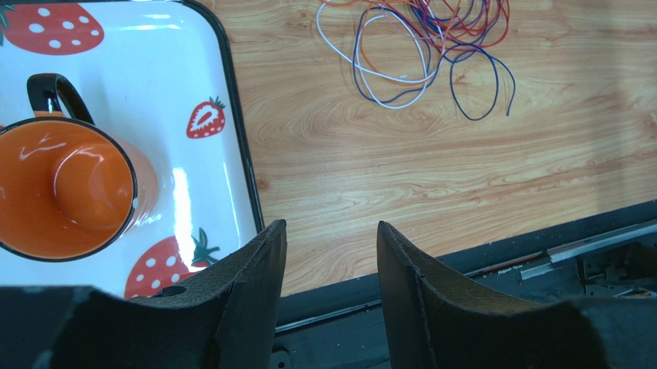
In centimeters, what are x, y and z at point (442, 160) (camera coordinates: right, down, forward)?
(12.8, -3.2, 39.1)

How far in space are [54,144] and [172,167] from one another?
0.279 feet

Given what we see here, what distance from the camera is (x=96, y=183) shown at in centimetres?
27.7

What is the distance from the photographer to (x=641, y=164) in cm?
49.9

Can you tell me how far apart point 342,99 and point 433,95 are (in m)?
0.113

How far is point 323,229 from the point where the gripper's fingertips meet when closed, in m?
0.202

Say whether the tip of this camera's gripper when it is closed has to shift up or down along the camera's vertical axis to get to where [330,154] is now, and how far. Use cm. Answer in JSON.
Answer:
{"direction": "up", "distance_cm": 5.4}

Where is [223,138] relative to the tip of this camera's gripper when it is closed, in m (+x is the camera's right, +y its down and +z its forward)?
(-0.102, -0.065, 0.162)

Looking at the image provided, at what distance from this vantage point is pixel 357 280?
367 millimetres

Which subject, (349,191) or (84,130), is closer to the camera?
(84,130)

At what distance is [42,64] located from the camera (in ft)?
0.878

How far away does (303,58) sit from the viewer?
0.337m

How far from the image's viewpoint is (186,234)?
0.304 metres

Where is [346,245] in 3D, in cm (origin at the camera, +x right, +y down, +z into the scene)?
(1.5, 6.2, 35.8)

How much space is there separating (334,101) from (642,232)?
20.32 inches

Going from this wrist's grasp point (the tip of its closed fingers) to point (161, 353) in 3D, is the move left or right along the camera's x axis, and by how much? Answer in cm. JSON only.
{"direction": "left", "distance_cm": 2.4}

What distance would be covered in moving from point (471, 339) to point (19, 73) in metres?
0.364

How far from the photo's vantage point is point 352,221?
0.359 metres

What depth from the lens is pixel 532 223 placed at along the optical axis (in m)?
0.436

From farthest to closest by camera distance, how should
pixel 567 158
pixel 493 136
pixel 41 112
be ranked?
pixel 567 158, pixel 493 136, pixel 41 112

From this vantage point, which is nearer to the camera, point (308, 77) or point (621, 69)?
point (308, 77)

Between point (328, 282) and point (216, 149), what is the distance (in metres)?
0.176

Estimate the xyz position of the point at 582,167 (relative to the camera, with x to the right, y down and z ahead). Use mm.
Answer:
(350, -28, 462)

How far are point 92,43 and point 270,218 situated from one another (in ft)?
0.702

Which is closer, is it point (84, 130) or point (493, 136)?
point (84, 130)

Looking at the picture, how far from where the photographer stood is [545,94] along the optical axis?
0.438 m

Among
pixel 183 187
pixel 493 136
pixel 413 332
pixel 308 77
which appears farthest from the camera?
pixel 493 136
